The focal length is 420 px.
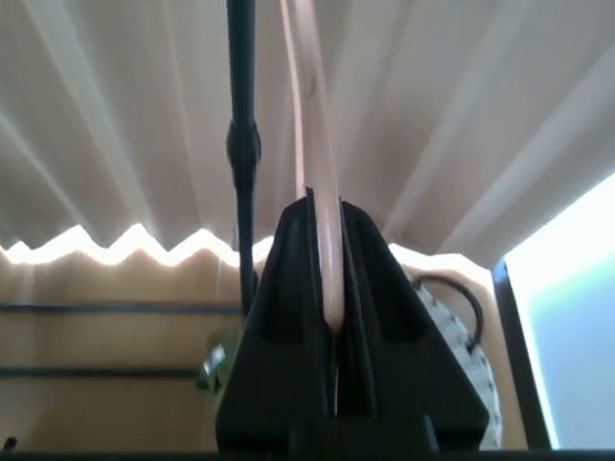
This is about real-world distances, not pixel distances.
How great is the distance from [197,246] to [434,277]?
0.649 metres

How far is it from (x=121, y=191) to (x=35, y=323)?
1.286 ft

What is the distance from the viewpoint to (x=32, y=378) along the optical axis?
93.1 centimetres

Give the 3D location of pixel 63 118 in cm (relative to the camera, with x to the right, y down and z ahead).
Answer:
(-42.0, -19.3, 69.8)

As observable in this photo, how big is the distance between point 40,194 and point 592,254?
1.199 m

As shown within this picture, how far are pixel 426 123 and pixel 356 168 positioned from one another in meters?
0.180

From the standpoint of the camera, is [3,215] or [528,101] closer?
[528,101]

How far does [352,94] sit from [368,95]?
29 mm

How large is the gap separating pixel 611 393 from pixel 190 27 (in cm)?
101.8

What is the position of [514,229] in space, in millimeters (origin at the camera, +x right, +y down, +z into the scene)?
(497, -2, 1012)

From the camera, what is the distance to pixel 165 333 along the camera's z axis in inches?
40.07

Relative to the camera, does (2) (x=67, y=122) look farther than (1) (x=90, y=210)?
No

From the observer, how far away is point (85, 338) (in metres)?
0.985

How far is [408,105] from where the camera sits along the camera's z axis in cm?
76.5

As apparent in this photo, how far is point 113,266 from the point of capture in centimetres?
107.0

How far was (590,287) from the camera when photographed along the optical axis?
880 mm

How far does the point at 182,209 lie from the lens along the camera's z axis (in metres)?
1.032

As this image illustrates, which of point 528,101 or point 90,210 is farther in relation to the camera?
point 90,210

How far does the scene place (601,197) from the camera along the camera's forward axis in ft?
2.718

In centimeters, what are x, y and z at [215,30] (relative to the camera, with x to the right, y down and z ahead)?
(-13.2, -28.9, 59.4)

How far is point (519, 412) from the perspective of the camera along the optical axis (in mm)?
1048
